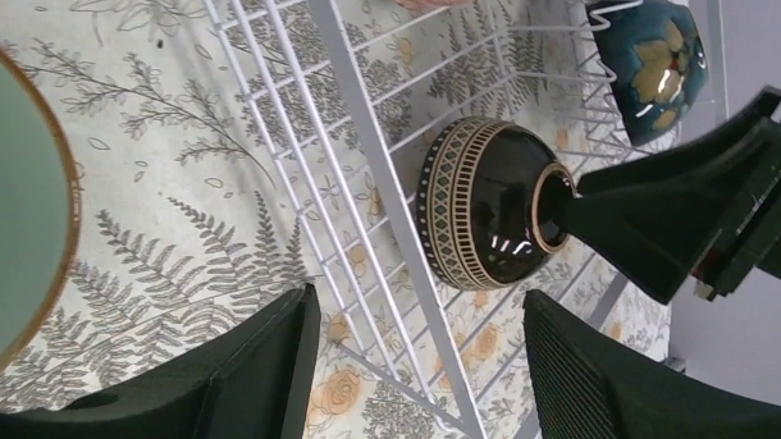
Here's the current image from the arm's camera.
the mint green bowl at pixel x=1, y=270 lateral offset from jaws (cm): left 12
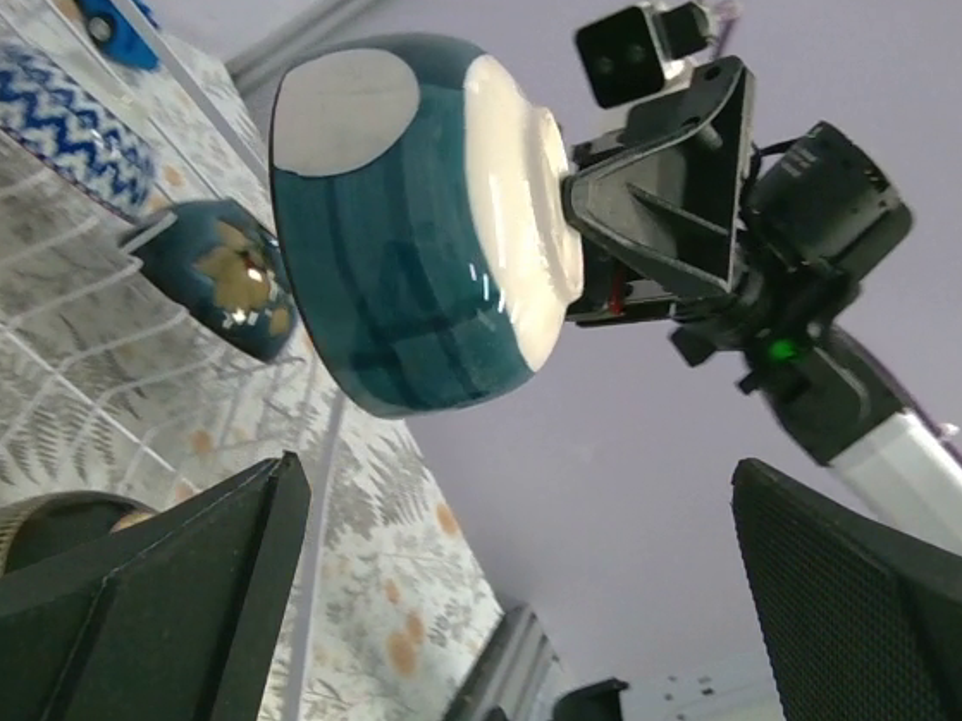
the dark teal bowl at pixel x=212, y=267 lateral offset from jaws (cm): left 18
